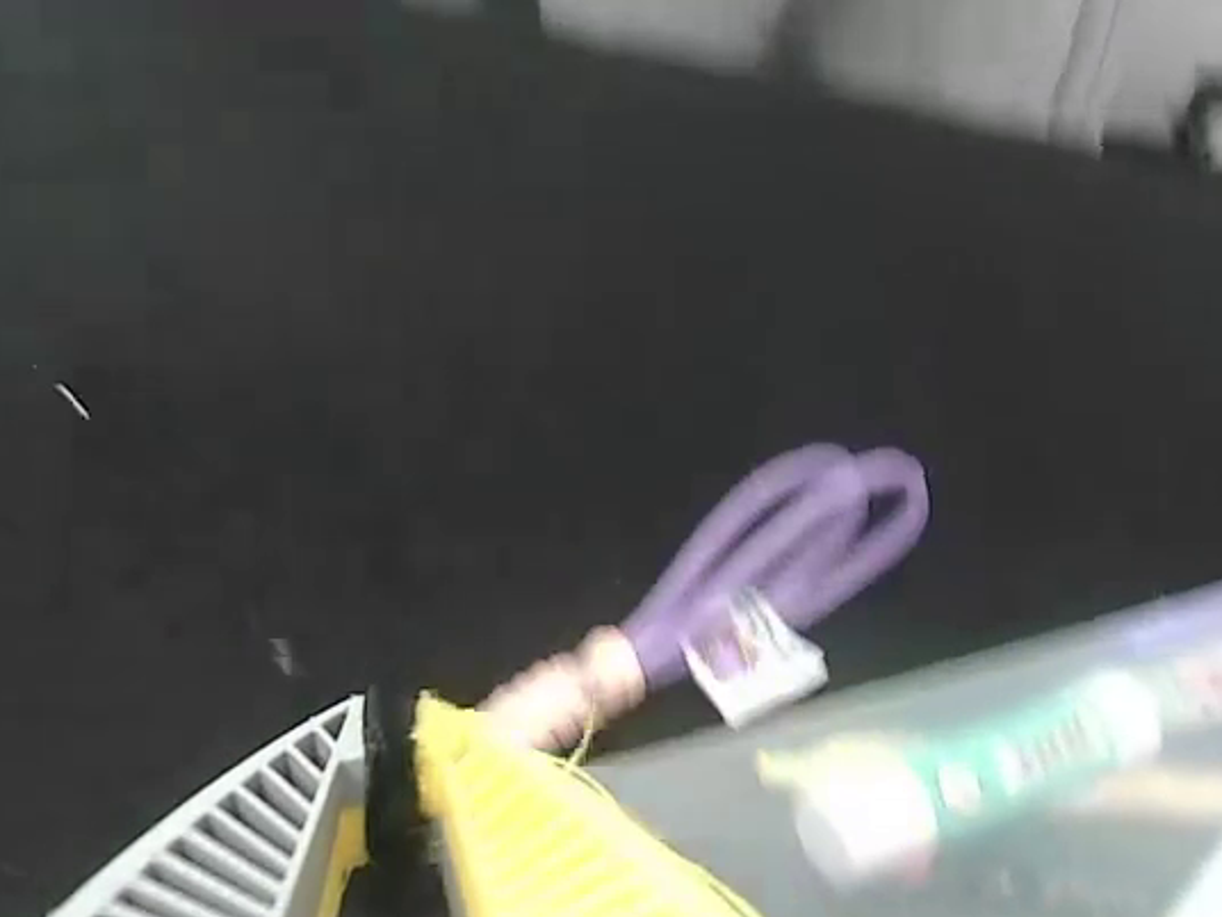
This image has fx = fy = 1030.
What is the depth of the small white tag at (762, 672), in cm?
25.0
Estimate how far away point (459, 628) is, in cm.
25.5
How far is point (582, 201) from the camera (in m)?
0.348
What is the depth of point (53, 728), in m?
0.235
